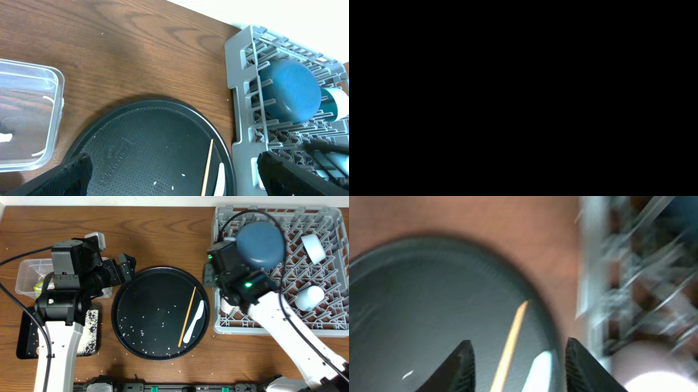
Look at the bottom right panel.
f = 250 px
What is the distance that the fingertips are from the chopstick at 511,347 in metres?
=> Measured from the fingertips, the chopstick at 511,347 is 0.201 m away.
